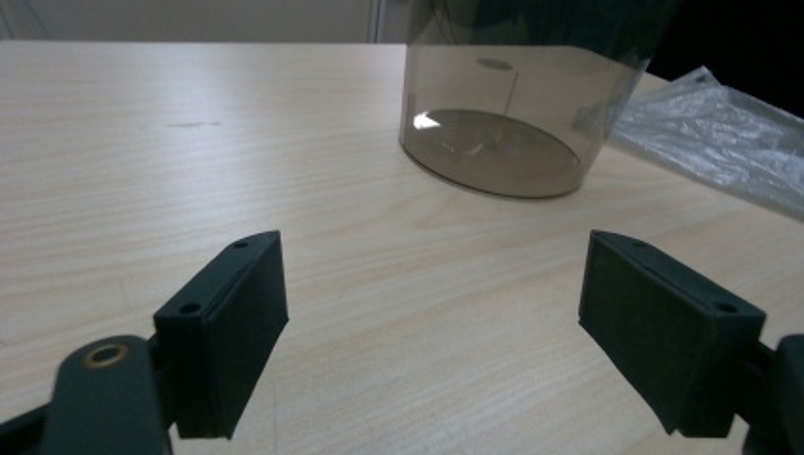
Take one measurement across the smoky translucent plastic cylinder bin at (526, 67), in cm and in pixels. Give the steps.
Actual size: about 13.5 cm
Edge pixels: (404, 98), (626, 98)
Apparent size = 626 - 404 = 222 px
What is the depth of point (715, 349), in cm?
6.6
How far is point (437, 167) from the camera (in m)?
0.274
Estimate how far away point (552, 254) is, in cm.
22.8
